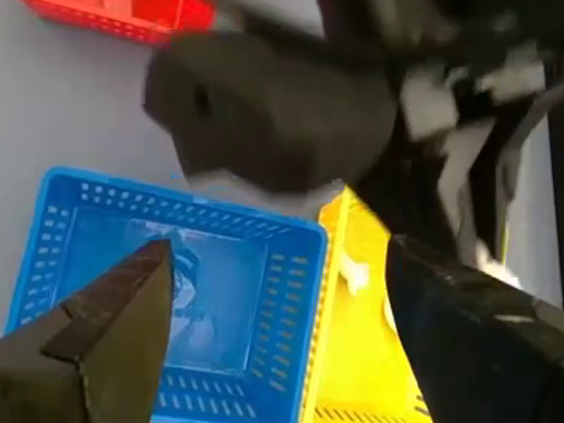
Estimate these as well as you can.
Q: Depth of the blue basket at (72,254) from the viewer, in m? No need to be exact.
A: approximately 0.28 metres
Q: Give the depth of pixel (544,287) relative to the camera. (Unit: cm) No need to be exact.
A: approximately 41 centimetres
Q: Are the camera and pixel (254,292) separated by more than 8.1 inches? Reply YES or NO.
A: YES
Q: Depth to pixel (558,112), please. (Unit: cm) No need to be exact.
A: approximately 41 centimetres
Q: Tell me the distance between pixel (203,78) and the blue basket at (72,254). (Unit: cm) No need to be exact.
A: approximately 20 centimetres
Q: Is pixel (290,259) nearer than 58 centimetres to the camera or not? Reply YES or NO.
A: YES
